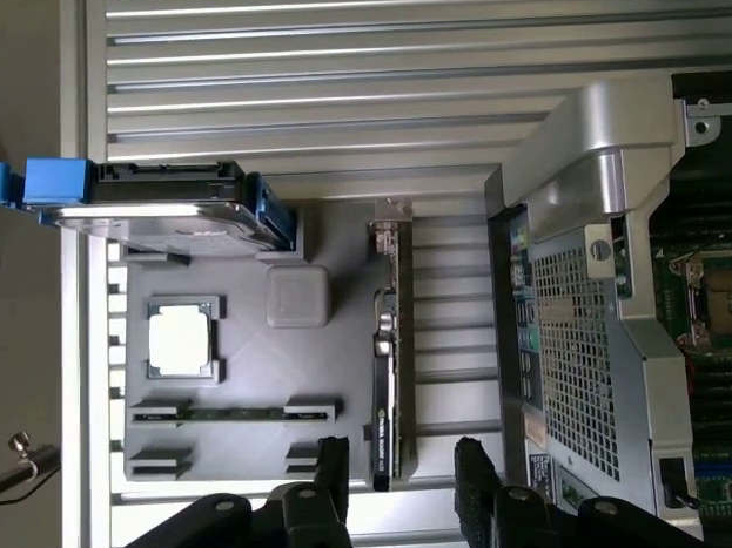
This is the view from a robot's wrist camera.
**Could you estimate how far the spot at (160, 421) is from the camera?
[1] 639 millimeters
[2] 313 millimeters
[3] 1308 millimeters**
[2] 313 millimeters

**Report the depth value at the spot at (702, 338).
[1] 333 millimeters
[2] 702 millimeters**
[1] 333 millimeters

**depth from camera for the spot at (46, 76)
[1] 3188 millimeters
[2] 1195 millimeters
[3] 5206 millimeters
[4] 1952 millimeters**
[2] 1195 millimeters

